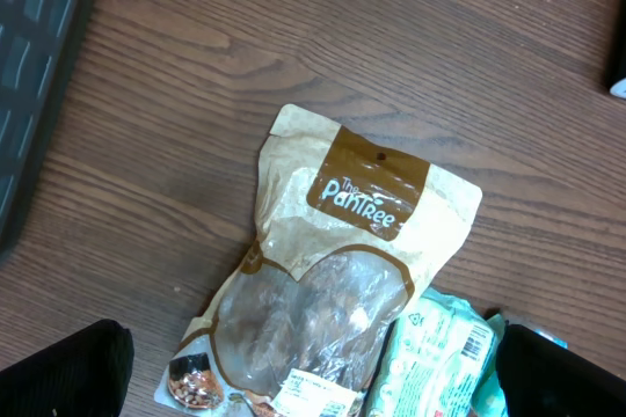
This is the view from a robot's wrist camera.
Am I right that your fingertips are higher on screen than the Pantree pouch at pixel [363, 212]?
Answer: No
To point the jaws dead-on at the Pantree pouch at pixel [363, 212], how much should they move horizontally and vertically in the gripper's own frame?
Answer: Right by 4cm; down by 4cm
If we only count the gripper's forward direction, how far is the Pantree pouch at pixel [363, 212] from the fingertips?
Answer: ~15cm
